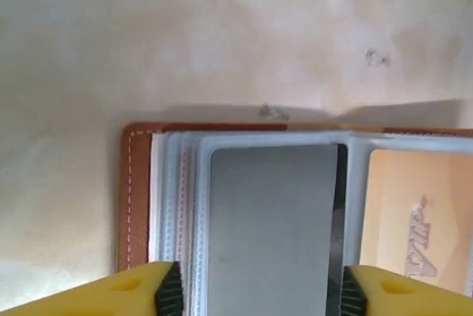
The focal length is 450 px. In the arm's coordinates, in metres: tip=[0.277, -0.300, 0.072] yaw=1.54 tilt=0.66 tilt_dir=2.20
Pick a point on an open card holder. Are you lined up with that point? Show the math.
Open card holder: at (136, 198)
Going straight down, the gripper lands at: (183, 228)
Offset right in the image ≈ -0.011 m
Offset up in the image ≈ 0.009 m
Image right, in the arm's axes = (cos(yaw), sin(yaw)) = (cos(1.54), sin(1.54)) = (0.031, 1.000)
Image up, in the arm's axes = (-sin(yaw), cos(yaw)) = (-1.000, 0.031)
Move = offset right × image right + offset up × image up = -0.011 × (0.031, 1.000) + 0.009 × (-1.000, 0.031) = (-0.009, -0.011) m
New position = tip + move = (0.277, -0.300) + (-0.009, -0.011) = (0.268, -0.311) m
Length of the move = √((-0.009)² + (-0.011)²) = 0.014 m
Lined up (within 0.02 m)? 0.014 < 0.02, so yes
